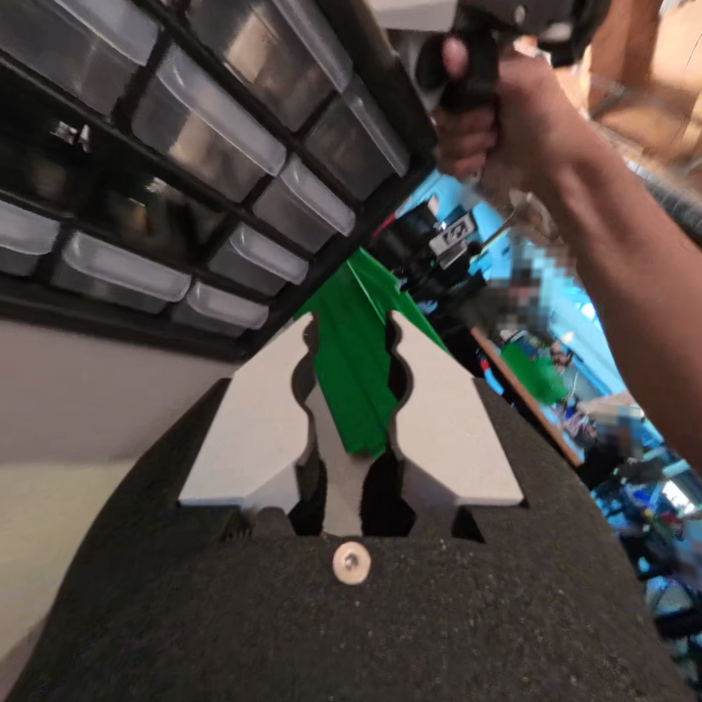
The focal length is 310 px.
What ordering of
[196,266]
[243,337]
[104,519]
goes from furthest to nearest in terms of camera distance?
[243,337]
[196,266]
[104,519]

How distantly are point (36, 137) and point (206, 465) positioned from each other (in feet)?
0.492

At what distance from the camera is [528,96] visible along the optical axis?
20.5 cm

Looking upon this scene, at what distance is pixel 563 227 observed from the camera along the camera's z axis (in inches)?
10.02

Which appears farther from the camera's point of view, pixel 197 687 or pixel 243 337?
pixel 243 337

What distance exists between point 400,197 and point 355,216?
0.100 ft

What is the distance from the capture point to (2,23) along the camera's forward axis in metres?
0.098

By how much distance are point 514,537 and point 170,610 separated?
0.057m

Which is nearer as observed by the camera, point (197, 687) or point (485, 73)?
point (197, 687)

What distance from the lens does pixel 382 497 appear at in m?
0.284

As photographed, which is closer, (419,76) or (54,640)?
(54,640)

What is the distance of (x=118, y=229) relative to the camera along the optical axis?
15.8cm

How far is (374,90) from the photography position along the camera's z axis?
0.144 meters

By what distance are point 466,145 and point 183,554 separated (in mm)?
294

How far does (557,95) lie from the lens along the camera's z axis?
211 millimetres

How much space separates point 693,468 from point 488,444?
0.962ft

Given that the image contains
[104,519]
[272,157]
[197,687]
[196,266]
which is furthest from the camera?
[196,266]

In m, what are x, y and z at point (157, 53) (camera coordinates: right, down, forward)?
(-0.071, -0.109, 0.114)

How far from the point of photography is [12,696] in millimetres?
42

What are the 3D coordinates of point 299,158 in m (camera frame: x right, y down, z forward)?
(-0.027, -0.101, 0.162)

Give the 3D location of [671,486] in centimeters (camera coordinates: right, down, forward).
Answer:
(406.6, 171.8, 388.7)

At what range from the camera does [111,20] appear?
9.9 cm

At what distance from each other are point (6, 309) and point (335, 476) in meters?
0.229
